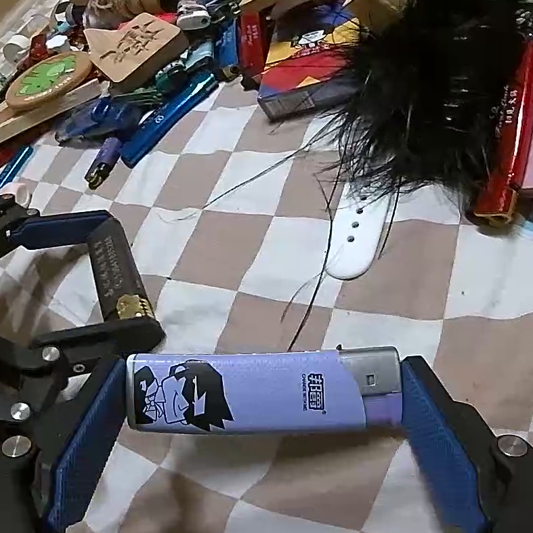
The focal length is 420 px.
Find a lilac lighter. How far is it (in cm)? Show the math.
Position in the image: (252, 392)
Endpoints: (263, 354), (265, 434)
Size in pixels = √((265 − 263)² + (434 − 354)²) = 80 px
Actual size ≈ 2.2 cm
Distance from the camera = focal length × actual size / size in pixels = 420 × 2.2 / 80 = 11.6 cm
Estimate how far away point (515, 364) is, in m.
0.108
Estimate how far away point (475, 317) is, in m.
0.123
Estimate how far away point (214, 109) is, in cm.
24.9
